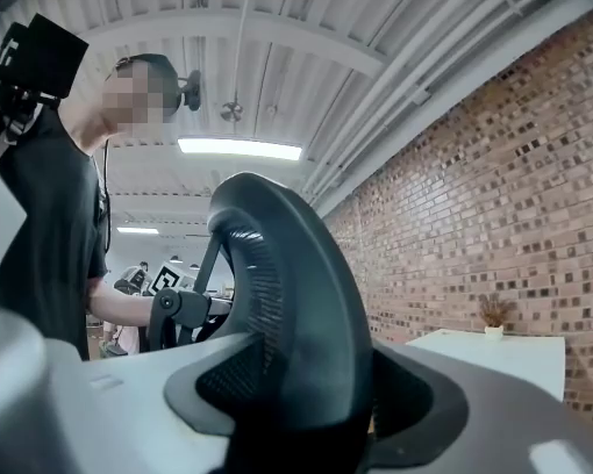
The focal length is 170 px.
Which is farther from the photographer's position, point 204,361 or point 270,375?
point 270,375

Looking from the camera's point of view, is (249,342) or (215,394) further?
(249,342)

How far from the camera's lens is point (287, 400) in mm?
79

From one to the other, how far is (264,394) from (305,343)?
53 millimetres

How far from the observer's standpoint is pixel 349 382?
0.203 feet

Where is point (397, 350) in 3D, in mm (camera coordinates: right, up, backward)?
(47, -54, -66)

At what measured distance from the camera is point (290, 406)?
77 mm

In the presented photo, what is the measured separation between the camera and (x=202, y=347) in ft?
0.235

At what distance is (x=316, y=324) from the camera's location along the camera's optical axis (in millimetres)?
78

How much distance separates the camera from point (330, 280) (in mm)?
76

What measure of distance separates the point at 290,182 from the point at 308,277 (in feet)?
12.192

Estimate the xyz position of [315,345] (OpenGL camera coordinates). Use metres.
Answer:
(0.008, -0.053, -0.077)

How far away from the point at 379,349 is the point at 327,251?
0.055m

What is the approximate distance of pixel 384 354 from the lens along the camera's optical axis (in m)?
0.064

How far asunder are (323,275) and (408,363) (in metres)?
0.055

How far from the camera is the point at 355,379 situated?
6.1cm

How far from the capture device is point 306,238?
84 millimetres

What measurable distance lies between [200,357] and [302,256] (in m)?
0.067

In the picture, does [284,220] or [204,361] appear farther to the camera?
[284,220]

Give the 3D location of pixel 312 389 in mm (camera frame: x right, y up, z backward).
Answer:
(6, -79, -72)

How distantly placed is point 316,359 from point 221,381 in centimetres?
4.6
